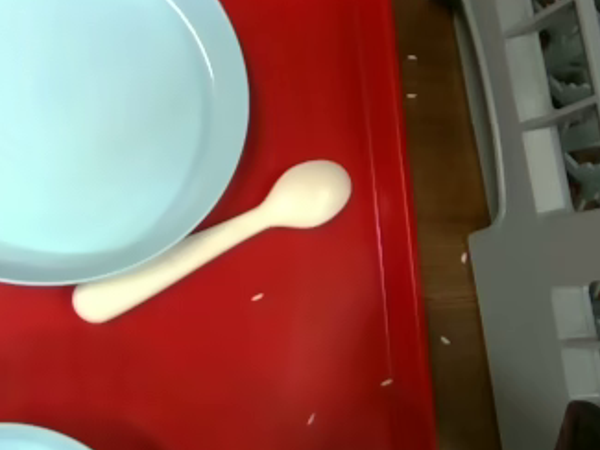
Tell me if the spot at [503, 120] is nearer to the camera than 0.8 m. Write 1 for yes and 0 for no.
1

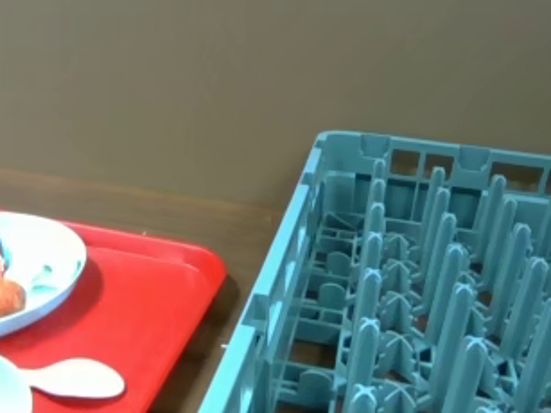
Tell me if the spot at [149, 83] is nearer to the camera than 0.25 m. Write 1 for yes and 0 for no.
0

